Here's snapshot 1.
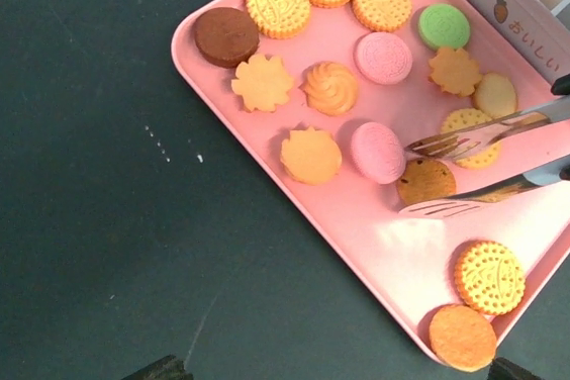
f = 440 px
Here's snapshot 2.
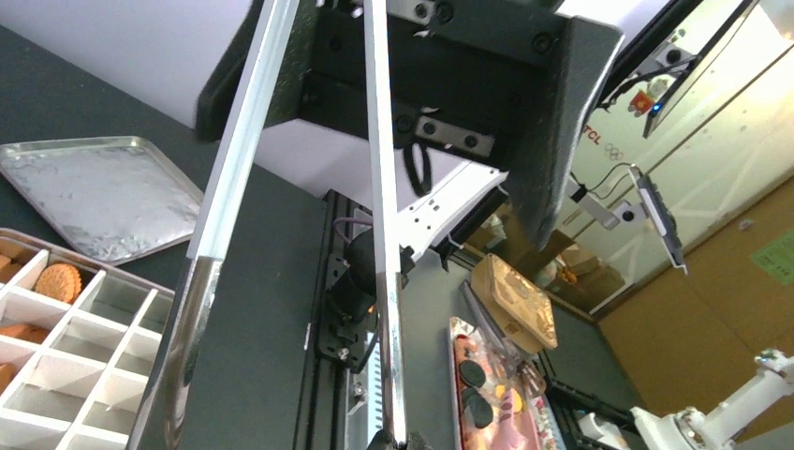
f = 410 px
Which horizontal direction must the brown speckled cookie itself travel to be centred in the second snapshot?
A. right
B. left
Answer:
A
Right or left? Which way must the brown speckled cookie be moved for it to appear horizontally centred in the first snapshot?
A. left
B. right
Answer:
A
